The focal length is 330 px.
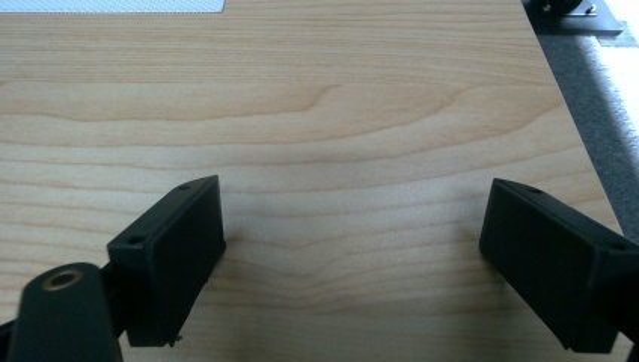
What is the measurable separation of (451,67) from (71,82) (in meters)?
0.159

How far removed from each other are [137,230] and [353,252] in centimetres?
6.2

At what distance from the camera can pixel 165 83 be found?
134 millimetres

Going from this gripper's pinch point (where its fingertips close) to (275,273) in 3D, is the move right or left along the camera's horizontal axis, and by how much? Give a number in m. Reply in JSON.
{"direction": "left", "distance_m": 0.022}

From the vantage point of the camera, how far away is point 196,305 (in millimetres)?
96

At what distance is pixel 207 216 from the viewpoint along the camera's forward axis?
0.080 metres

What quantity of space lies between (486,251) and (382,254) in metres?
0.031

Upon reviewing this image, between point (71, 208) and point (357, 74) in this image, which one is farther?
point (357, 74)

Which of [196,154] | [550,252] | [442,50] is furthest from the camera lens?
[442,50]

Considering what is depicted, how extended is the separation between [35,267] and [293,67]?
11.4 centimetres

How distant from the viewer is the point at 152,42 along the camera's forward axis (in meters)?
0.145

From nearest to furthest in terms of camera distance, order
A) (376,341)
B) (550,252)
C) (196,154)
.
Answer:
1. (550,252)
2. (376,341)
3. (196,154)

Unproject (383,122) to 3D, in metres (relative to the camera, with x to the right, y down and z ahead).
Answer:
(0.025, -0.022, 0.125)

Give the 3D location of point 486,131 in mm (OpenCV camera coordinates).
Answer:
(63, -18, 123)

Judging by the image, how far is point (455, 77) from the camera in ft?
0.444

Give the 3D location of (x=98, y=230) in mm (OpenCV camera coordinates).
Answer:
(-72, 16, 106)

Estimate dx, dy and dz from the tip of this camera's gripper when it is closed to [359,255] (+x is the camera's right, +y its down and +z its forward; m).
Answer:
(0.004, 0.017, -0.010)

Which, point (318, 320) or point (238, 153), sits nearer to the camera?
point (318, 320)

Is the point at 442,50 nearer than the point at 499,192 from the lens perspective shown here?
No

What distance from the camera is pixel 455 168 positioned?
0.116 m

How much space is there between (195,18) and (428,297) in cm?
15.3

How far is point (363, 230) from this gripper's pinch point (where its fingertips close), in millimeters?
13

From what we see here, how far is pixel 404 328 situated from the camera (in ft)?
0.305

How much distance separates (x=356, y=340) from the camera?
9.2 cm

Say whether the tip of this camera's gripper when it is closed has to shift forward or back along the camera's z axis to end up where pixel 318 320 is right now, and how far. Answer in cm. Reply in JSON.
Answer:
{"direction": "back", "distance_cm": 1.9}

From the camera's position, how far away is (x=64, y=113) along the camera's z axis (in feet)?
0.418

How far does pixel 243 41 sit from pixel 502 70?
112 mm
